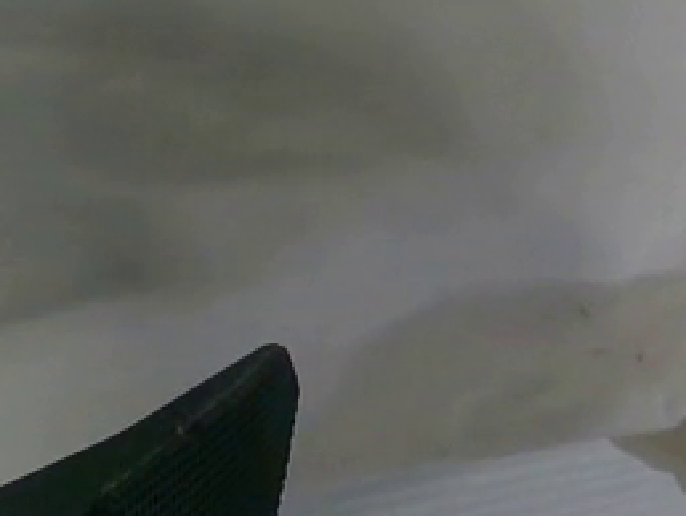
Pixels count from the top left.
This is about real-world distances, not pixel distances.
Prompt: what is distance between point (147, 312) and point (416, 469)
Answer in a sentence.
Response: I get 63 millimeters.

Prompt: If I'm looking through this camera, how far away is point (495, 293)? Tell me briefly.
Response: Looks like 191 millimeters.

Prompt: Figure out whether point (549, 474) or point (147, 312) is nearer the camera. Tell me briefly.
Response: Going with point (147, 312).

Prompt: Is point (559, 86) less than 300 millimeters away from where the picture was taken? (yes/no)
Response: yes

